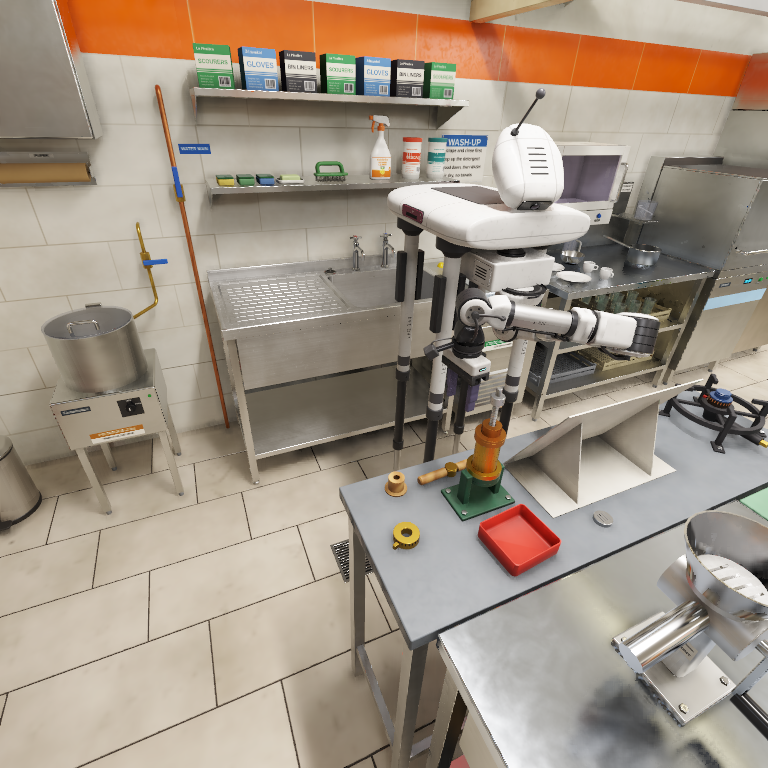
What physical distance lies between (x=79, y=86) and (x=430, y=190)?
4.122 ft

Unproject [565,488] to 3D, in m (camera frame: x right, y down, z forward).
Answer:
(0.447, 0.257, 1.064)

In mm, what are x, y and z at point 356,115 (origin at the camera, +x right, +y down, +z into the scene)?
(-134, -1312, 2112)

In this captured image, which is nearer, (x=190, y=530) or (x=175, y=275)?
(x=190, y=530)

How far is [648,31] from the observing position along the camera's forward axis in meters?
2.503

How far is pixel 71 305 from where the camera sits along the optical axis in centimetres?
203.3

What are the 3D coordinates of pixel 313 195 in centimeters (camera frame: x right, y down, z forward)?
(-36.2, -96.8, 221.8)

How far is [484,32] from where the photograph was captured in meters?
2.155

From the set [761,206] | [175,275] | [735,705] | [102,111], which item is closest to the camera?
[735,705]

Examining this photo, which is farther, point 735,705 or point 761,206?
point 761,206

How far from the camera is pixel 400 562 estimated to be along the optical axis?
894 mm

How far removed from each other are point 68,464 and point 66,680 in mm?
1217

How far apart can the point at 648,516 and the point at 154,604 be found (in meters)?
1.762

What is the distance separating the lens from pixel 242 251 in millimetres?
2217

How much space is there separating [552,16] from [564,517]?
258.5 cm

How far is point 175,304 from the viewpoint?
7.270 ft

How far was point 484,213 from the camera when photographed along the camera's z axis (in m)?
1.072

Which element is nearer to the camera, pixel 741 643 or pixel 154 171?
pixel 741 643

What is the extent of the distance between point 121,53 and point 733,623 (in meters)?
2.446

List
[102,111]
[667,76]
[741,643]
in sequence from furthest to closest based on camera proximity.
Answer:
1. [667,76]
2. [102,111]
3. [741,643]

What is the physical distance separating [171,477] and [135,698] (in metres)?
1.054

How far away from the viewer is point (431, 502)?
3.390ft

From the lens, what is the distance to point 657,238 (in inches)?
119.35
